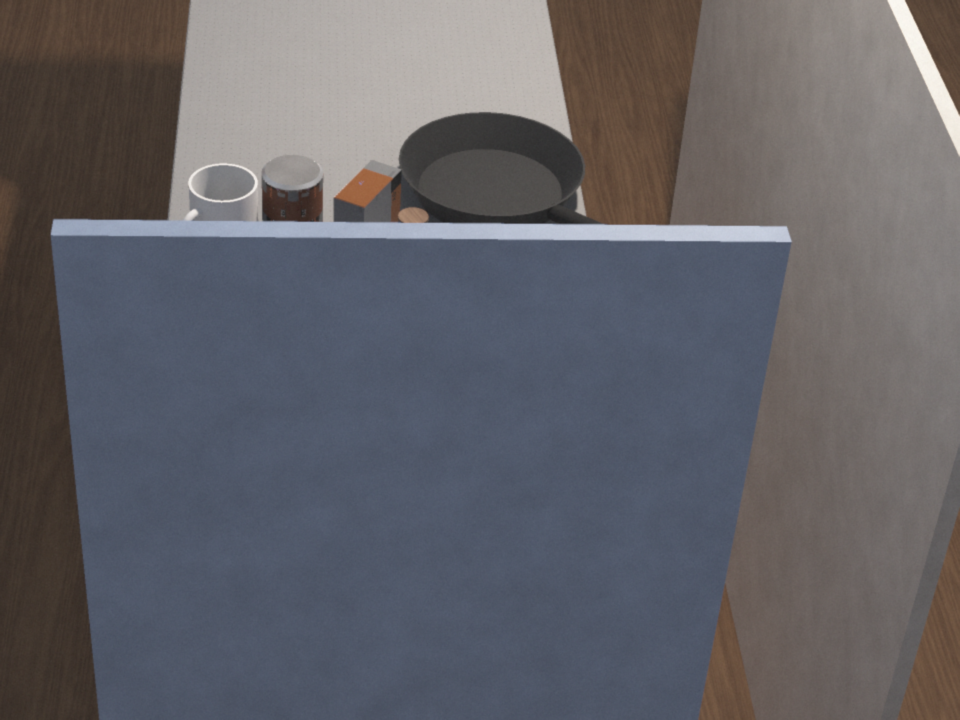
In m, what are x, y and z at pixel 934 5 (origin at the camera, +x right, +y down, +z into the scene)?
(1.090, -0.850, 4.665)

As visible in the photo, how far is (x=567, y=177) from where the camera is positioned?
2.52 metres

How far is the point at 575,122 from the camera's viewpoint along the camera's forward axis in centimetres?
416.6

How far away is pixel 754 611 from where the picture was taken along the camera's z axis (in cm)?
291.5

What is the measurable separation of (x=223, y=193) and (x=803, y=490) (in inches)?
34.63

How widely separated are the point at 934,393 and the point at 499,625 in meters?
0.62

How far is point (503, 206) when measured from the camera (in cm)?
248.9

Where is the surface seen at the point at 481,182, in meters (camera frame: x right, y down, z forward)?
(0.002, -0.231, 2.529)

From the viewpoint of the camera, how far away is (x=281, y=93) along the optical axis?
2.68m

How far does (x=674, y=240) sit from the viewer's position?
4.789ft

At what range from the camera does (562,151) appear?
8.360 ft

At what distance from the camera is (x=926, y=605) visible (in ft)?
7.05

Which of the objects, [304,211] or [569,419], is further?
[304,211]

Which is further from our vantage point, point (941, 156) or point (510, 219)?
point (510, 219)

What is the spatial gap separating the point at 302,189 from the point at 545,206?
34.6 cm

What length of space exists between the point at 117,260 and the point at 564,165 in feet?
3.87

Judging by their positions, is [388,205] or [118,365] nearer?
[118,365]

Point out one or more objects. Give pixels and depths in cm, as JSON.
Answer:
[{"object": "can", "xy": [292, 190], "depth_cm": 231.2}]
